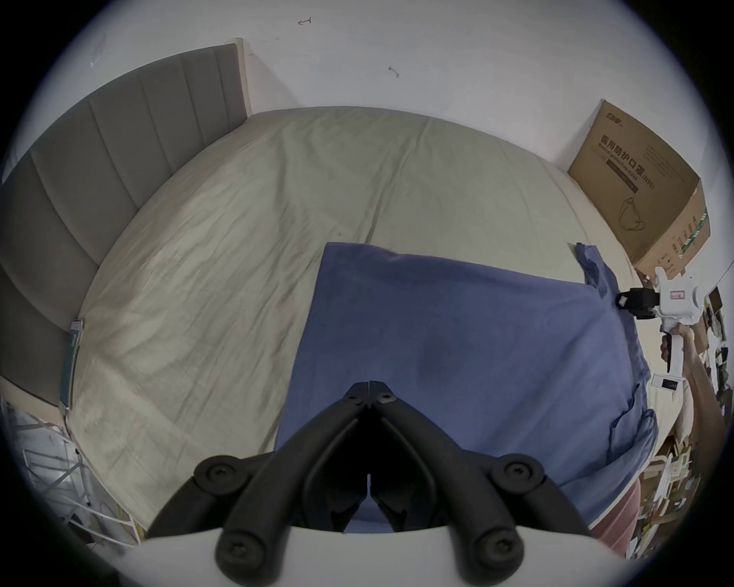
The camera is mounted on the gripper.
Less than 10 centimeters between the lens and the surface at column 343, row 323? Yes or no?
No

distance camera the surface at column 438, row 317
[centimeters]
20.6 centimeters

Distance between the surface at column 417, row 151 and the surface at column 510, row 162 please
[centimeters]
33.2 centimeters

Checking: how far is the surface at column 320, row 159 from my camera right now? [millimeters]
355 millimeters

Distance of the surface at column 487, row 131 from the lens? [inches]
25.1 inches

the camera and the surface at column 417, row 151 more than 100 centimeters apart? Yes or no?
No

